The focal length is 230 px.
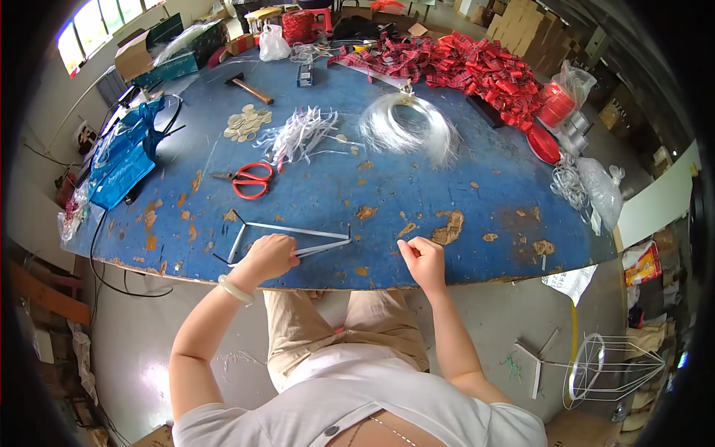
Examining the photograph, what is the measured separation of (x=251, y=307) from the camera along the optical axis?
993 mm

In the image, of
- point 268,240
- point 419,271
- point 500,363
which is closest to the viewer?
point 268,240

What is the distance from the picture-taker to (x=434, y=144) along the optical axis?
0.531 meters

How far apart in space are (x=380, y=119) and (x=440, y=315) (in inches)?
18.99

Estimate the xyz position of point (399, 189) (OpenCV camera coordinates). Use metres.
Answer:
(0.091, -0.084, 0.491)

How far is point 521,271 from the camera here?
1.466 ft

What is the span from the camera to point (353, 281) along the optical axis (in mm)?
416

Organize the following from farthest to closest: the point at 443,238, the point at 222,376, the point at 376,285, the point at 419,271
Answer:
the point at 222,376, the point at 443,238, the point at 376,285, the point at 419,271

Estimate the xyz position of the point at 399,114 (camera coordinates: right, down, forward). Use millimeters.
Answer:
(116, -320, 581)

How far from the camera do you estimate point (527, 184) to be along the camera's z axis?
1.785 ft

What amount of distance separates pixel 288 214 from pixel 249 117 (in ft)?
1.133

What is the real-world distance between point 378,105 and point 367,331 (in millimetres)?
605

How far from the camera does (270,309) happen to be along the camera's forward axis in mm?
575

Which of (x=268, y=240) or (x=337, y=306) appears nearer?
(x=268, y=240)

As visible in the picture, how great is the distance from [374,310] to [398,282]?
17.3 cm

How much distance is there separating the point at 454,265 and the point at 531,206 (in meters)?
0.338

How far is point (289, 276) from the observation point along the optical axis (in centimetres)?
41.1

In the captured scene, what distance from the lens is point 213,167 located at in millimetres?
475

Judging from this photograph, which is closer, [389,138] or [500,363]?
[389,138]

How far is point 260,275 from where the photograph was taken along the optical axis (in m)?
0.301

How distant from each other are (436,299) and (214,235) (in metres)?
0.461

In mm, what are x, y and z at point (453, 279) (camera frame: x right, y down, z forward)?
(198, 105, 435)

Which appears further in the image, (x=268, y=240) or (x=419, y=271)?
(x=419, y=271)
